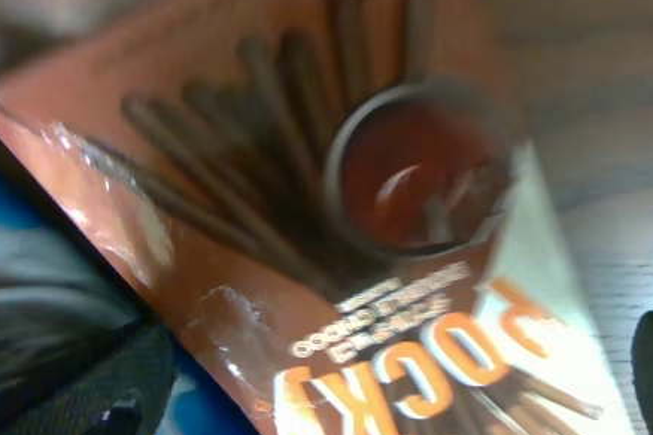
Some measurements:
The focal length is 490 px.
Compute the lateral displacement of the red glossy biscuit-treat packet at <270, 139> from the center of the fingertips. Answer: Left 1.9 centimetres
